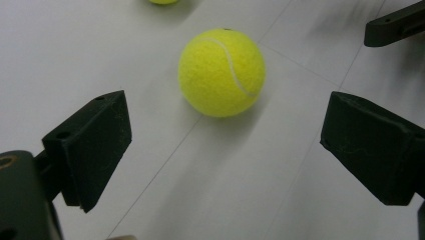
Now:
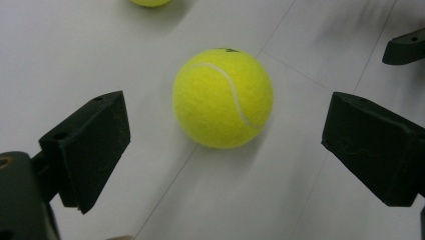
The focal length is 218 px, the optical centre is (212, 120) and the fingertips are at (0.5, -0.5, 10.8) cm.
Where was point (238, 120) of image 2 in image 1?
[232, 84]
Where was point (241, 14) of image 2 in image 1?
[241, 12]
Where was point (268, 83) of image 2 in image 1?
[259, 56]
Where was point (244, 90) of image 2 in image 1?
[237, 58]
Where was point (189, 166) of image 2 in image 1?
[189, 140]
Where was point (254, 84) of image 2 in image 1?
[246, 54]
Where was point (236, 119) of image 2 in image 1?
[231, 83]
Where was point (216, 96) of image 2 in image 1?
[214, 62]
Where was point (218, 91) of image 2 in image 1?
[216, 58]
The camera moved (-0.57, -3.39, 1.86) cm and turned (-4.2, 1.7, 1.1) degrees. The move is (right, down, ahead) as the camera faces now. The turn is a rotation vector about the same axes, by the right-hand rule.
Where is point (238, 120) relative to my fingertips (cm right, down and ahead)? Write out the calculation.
Match in image 1: (232, 84)
Lens distortion: small
Corrected for the turn = (232, 84) rotated by (4.2, -1.7, -1.1) degrees = (225, 67)
Shift in y = 67 - 120 = -53 px
Pixels from centre = 67 - 120 = -53 px
Depth = (focal length * move down - pixels from centre * move ahead) / shift = (218 * (-3.39) - (-53) * 1.86) / (-53) = (-739.02 - (-98.58)) / (-53) = -640.44 / (-53) = 12.1 cm
Right of the camera = (x - centre x) * depth / focal length = (238 - 212) * 12.1 / 218 = 1.4 cm
Down from the camera = (y - centre y) * depth / focal length = (120 - 120) * 12.1 / 218 = 0.0 cm
From the fingertips = (right, down, depth) - fingertips = (1.4, 0.0, 12.1) - (0.5, -0.5, 10.8) = (0.9, 0.5, 1.3) cm
Is that point where the fingertips would close? maybe
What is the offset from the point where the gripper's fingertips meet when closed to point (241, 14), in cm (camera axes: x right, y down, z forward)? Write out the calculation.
Match in image 1: (241, 12)
Lens distortion: small
Corrected for the turn = (241, 12) rotated by (4.2, -1.7, -1.1) degrees = (233, -9)
Shift in y = -9 - 14 = -23 px
Pixels from centre = -9 - 120 = -129 px
Depth = (focal length * move down - pixels from centre * move ahead) / shift = (218 * (-3.39) - (-129) * 1.86) / (-23) = (-739.02 - (-239.94)) / (-23) = -499.08 / (-23) = 21.7 cm
Right of the camera = (x - centre x) * depth / focal length = (241 - 212) * 21.7 / 218 = 2.9 cm
Down from the camera = (y - centre y) * depth / focal length = (14 - 120) * 21.7 / 218 = -10.6 cm
From the fingertips = (right, down, depth) - fingertips = (2.9, -10.6, 21.7) - (0.5, -0.5, 10.8) = (2.4, -10.1, 10.9) cm
Is that point where the fingertips would close? no
